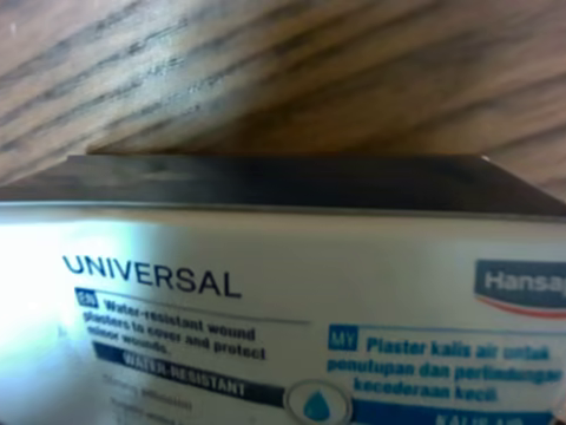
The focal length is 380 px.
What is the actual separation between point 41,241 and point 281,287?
3.0 centimetres

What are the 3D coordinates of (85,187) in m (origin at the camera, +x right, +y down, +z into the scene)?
(-0.028, -0.004, 0.053)

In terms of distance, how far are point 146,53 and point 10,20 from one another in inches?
0.97

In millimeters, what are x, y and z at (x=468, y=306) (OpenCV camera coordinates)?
(20, 10, 43)

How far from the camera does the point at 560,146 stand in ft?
0.262

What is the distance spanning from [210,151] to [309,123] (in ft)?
0.067

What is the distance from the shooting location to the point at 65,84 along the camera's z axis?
70 millimetres

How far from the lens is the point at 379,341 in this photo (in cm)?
4.5

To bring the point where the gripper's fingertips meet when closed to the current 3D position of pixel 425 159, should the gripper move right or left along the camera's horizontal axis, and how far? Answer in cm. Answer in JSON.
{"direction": "right", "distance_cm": 3.3}

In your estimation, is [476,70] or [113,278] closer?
[113,278]

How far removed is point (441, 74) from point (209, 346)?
63 millimetres

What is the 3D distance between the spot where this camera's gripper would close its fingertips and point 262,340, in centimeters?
5.2

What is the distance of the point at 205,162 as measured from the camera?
6.9 cm

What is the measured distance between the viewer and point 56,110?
7.1 cm

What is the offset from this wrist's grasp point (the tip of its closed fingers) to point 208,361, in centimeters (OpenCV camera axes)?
(-0.3, -1.6, -4.7)

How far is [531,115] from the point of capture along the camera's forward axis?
0.252 feet

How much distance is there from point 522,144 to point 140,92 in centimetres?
7.6

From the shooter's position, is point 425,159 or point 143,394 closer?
point 143,394

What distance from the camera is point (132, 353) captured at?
0.163ft

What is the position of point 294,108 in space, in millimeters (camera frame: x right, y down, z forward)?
(2, -20, 74)

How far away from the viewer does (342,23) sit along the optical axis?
0.069 m

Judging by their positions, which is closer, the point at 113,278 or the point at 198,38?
the point at 113,278

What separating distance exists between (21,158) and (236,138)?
1.74 inches

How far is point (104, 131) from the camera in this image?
0.241 ft
